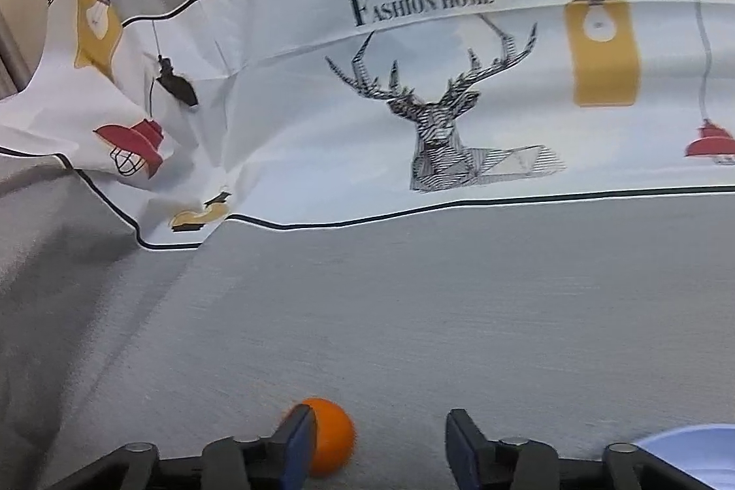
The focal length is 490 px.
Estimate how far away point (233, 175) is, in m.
0.488
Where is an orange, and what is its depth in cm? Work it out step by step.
Pixel: (337, 436)
Endpoints: (326, 400), (334, 471)
Span in the image = sqrt((334 - 326)^2 + (471 - 400)^2) = 71 px
Physical span: about 3.6 cm
Distance = focal length * physical span / span in the image = 490 * 3.6 / 71 = 24.8 cm
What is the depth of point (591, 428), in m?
0.222
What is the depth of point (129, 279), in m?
0.385
